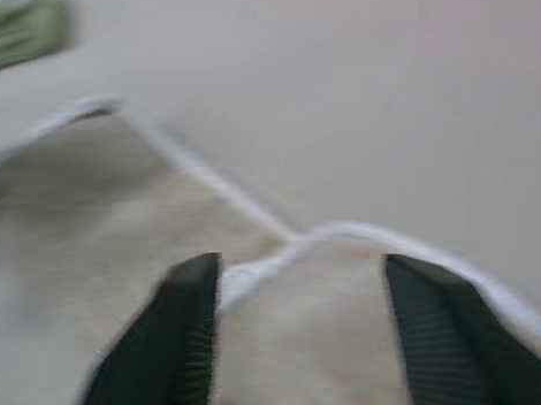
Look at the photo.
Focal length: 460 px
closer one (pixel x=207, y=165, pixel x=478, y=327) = pixel x=478, y=327
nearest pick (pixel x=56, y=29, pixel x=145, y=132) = pixel x=145, y=132
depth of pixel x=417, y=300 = 85mm
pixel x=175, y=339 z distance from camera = 67mm
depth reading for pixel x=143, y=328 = 69mm
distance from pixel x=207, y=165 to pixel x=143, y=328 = 201mm
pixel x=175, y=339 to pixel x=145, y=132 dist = 246mm
